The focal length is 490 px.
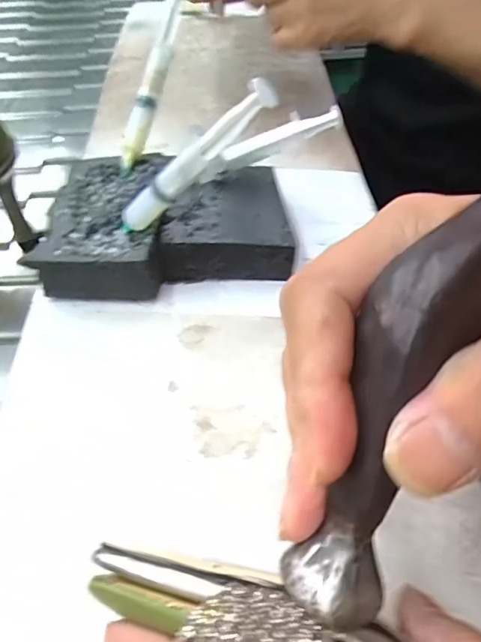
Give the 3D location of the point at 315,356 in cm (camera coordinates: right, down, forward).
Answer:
(1.9, 0.9, 12.5)

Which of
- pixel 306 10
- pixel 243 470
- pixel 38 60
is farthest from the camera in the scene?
pixel 38 60

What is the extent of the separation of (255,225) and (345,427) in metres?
0.22

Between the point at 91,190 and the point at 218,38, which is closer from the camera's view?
the point at 91,190

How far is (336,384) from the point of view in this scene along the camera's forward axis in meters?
0.12

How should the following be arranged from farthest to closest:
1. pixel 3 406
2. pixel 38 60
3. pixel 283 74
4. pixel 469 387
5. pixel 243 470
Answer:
pixel 38 60 → pixel 283 74 → pixel 3 406 → pixel 243 470 → pixel 469 387

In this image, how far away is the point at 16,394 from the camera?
0.32m

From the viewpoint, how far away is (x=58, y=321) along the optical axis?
1.043ft

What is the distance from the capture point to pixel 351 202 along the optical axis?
39.6 cm

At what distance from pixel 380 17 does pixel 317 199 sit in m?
0.15

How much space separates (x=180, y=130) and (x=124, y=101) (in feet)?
0.34

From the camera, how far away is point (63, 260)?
0.986ft

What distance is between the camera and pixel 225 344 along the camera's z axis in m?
0.30

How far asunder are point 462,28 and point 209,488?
0.40m

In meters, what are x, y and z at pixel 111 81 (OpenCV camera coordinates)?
(-0.148, -0.274, 0.558)

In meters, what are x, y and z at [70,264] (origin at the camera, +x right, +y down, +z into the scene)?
(-0.105, -0.035, 0.301)

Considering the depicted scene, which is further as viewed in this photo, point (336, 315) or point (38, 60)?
point (38, 60)

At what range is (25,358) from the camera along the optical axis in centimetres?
32.3

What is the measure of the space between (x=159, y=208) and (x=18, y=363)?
0.14m

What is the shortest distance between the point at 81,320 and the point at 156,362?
0.06 metres

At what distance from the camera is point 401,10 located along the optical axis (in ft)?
1.24

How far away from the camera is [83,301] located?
32.1 cm
